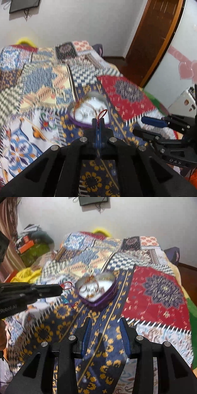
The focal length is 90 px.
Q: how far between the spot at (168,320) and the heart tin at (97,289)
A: 6.5 inches
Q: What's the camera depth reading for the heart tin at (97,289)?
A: 8.4 inches
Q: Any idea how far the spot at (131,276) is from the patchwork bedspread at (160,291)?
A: 3.6 inches
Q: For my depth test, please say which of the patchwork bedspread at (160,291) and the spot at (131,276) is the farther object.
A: the spot at (131,276)
